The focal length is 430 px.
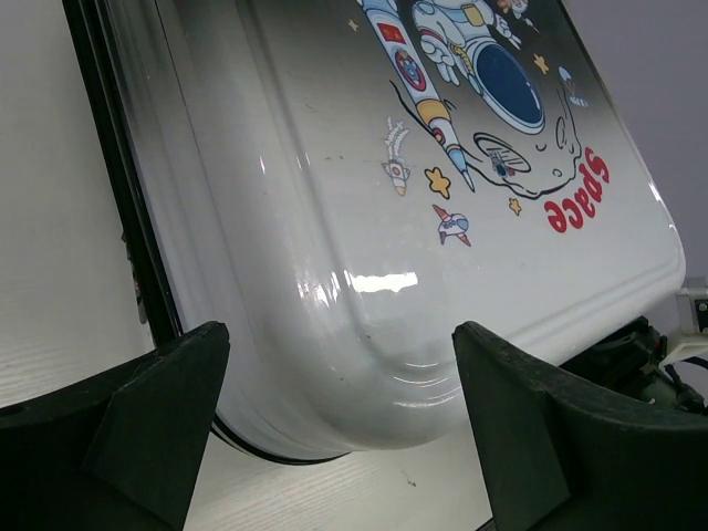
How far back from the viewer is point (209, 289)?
18.1 cm

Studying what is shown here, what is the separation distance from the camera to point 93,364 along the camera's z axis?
0.961 ft

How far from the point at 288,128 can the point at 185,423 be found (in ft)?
0.36

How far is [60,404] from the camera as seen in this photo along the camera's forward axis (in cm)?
7.2

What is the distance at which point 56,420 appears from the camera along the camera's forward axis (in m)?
0.06

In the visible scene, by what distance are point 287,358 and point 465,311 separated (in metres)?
0.08

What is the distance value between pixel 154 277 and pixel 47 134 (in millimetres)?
208

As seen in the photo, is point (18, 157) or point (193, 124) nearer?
point (193, 124)

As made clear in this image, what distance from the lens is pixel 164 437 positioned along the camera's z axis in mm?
94

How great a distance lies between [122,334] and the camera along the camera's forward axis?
12.15 inches

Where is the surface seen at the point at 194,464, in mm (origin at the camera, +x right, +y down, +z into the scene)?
(-42, 50, 112)

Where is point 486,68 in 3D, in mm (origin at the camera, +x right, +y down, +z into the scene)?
(81, -128, 271)

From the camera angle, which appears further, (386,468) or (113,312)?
(386,468)

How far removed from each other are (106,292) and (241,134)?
217 millimetres

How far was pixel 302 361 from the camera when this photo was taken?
149mm

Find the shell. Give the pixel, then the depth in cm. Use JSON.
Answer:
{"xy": [443, 221], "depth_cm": 19.6}

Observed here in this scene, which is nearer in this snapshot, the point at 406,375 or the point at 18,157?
the point at 406,375

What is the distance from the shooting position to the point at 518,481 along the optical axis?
3.36 inches
